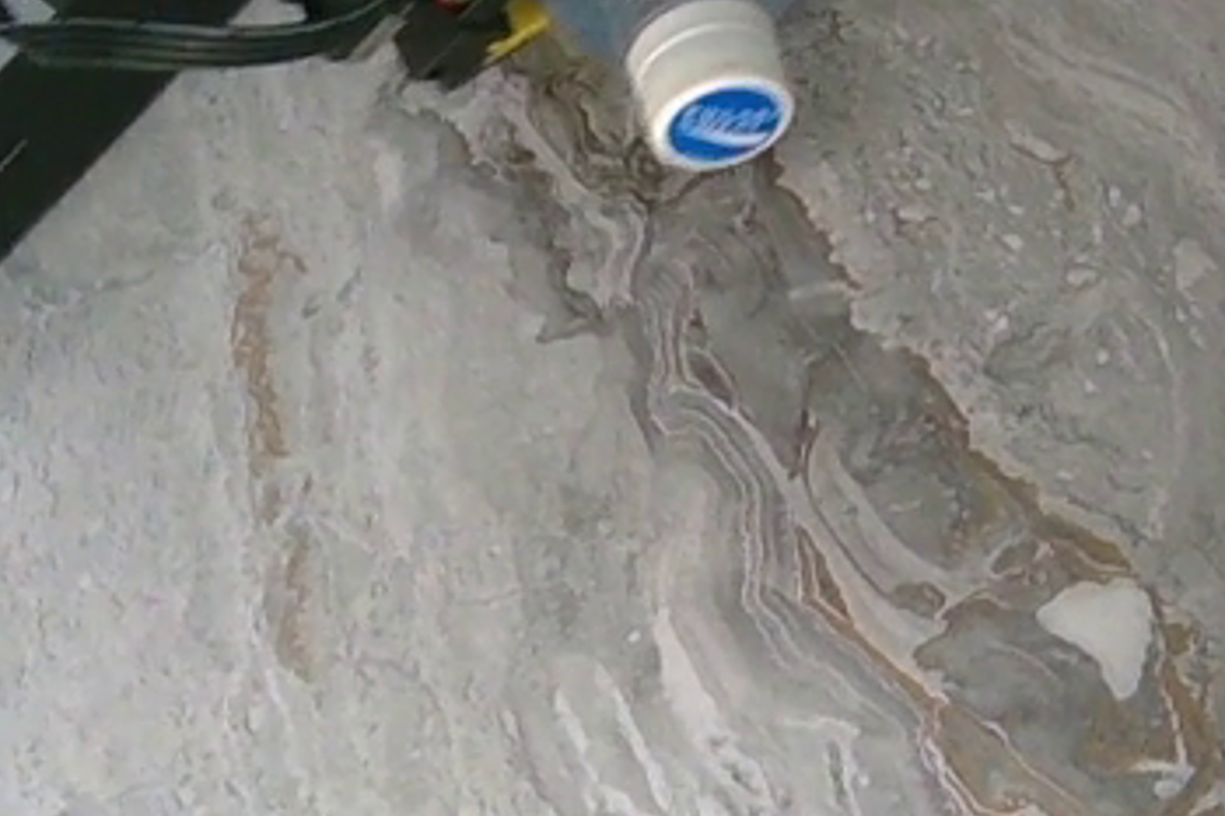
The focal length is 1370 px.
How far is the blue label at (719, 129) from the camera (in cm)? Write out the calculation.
Real span ≈ 2.4 cm
Edges: (677, 151), (783, 98)
Span in the image = sqrt((783 - 677)^2 + (151 - 98)^2) = 119 px
Distance from the camera = focal length * real span / span in the image = 1370 * 2.4 / 119 = 27.6 cm
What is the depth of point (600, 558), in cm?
28.2
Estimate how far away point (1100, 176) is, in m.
0.28
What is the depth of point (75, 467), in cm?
33.4
